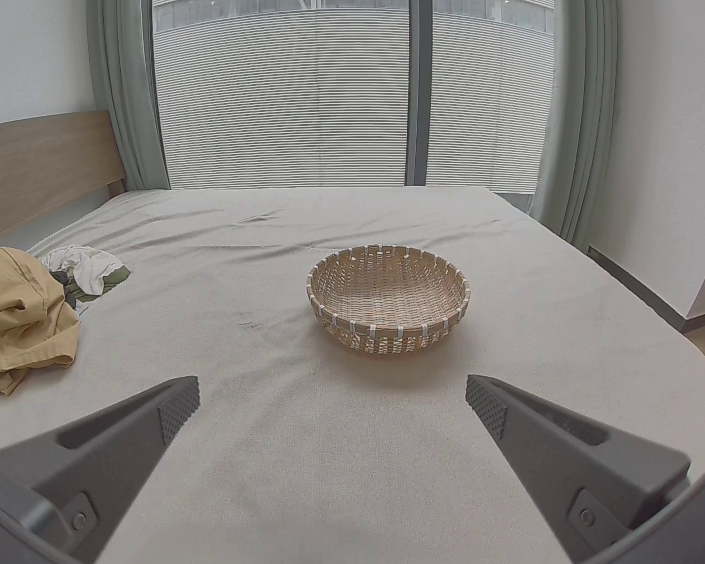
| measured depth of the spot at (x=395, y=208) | 106 centimeters |
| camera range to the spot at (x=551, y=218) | 136 centimeters |
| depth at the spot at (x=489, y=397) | 9 centimeters |
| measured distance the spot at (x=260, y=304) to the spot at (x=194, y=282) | 19 centimeters |
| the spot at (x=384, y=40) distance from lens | 110 centimeters |
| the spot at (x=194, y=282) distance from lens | 61 centimeters |
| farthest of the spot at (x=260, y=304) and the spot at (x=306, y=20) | the spot at (x=306, y=20) |
